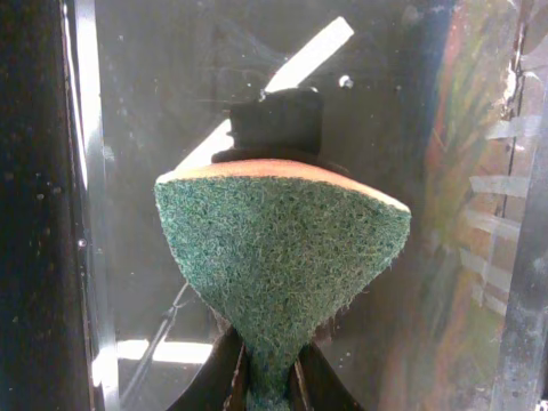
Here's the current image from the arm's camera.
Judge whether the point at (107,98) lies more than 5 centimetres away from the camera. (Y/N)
Y
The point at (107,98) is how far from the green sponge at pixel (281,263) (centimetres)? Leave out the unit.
8.3
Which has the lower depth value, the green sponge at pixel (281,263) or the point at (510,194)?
green sponge at pixel (281,263)
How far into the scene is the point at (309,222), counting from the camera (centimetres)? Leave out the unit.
7.8
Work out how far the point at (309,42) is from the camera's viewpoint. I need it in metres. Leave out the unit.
0.116
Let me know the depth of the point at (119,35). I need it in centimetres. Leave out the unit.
11.5
